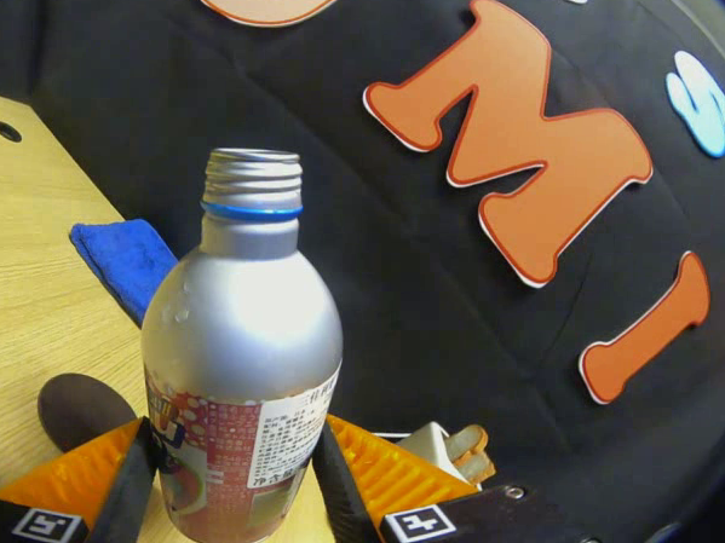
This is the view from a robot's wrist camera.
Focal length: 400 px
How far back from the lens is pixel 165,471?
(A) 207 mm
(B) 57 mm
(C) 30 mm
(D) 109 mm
D
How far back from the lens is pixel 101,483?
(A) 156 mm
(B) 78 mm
B
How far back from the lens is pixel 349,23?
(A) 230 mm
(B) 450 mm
B
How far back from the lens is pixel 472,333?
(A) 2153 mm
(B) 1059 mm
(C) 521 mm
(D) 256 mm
C
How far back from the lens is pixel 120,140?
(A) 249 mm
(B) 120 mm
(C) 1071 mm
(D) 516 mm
D
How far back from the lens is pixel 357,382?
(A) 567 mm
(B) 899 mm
A
